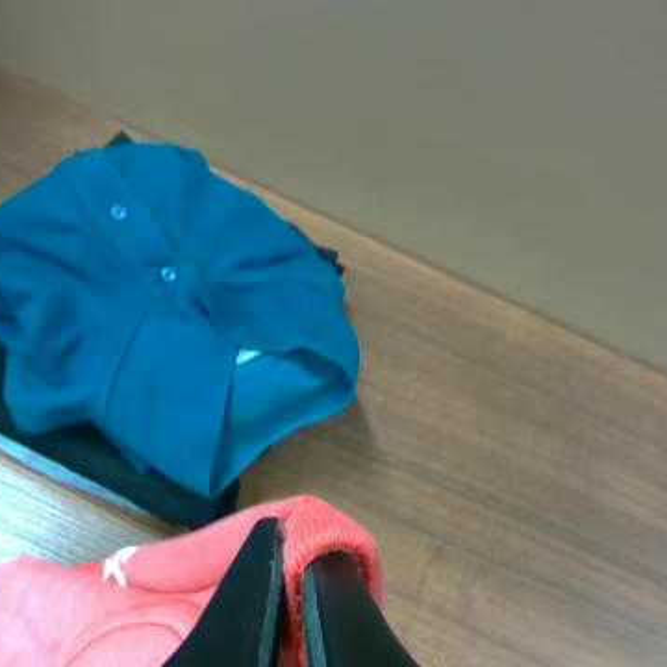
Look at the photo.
**Question:** Verify: width of the blue garment at (139, 271) > 30cm? Return a boolean.
**Answer:** false

